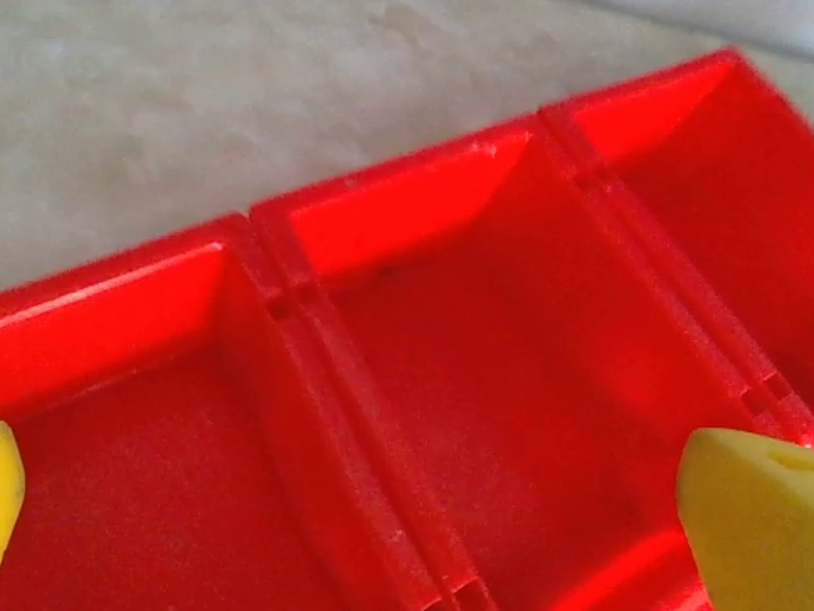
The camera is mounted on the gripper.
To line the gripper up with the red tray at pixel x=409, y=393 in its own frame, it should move 2.4 cm right and 10.5 cm down.
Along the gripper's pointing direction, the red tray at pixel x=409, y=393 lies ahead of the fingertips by 13.5 cm.
